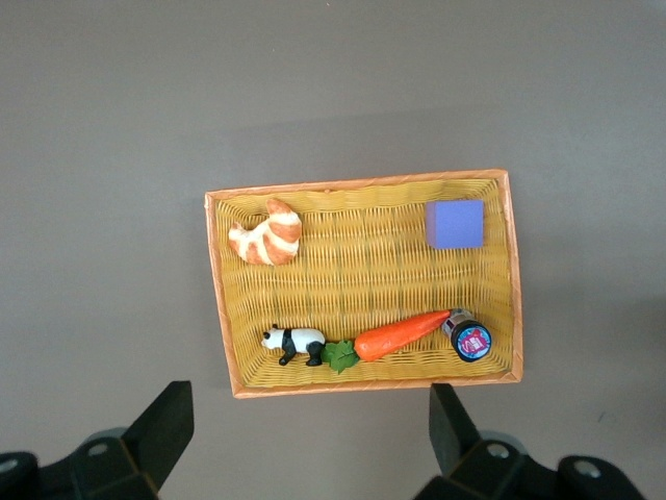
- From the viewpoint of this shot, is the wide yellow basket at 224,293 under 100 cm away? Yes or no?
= yes
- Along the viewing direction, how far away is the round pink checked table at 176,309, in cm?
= not visible
